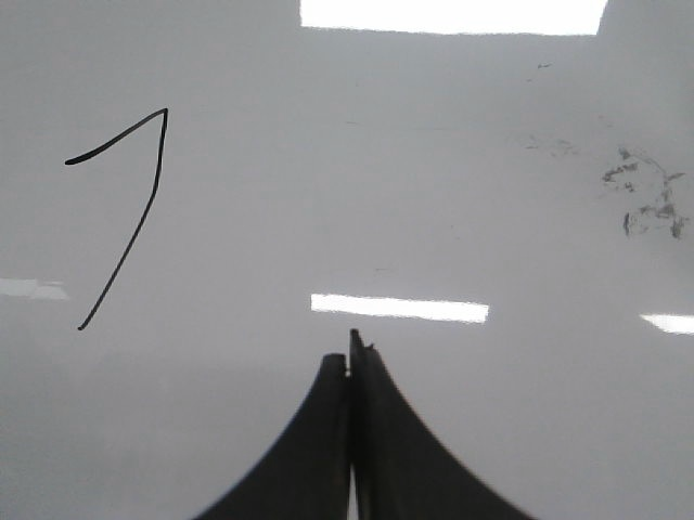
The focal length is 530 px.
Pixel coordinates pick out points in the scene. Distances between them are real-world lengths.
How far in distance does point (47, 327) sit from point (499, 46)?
0.349m

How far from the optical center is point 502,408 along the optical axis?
0.324 metres

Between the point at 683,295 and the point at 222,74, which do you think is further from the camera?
the point at 222,74

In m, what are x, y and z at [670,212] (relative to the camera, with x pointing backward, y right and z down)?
(-0.342, 0.207, -0.022)

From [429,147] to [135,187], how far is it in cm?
19.8

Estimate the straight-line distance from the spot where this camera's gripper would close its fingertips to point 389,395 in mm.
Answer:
25

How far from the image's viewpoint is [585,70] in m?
0.361

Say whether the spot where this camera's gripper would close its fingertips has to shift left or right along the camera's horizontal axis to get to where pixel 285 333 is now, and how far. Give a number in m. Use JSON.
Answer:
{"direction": "left", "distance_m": 0.039}

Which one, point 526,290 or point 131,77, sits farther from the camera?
point 131,77

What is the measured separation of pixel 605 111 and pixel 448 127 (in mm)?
104

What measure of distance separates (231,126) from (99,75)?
0.329 feet

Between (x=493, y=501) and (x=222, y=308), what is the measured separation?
292 mm

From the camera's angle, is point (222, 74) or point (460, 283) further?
point (222, 74)

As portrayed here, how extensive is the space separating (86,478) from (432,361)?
221 mm

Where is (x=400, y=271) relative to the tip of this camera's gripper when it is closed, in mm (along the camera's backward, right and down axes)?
(-224, 33, -17)

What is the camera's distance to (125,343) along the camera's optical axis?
33.8 cm

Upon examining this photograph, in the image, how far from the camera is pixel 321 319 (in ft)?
1.105

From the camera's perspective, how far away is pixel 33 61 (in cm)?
37.5

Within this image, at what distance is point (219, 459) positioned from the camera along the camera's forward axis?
1.064 ft

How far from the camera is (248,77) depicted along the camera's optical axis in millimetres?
367

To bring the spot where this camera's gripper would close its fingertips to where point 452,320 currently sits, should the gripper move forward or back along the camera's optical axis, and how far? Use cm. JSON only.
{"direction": "forward", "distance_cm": 21.7}

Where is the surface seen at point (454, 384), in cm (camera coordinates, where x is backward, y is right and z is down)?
(-32.7, 6.8, 8.3)

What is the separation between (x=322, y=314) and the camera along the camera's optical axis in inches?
13.27

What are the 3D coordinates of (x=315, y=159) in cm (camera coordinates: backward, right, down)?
(-35.6, -1.9, -5.8)

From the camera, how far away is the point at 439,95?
0.360 m
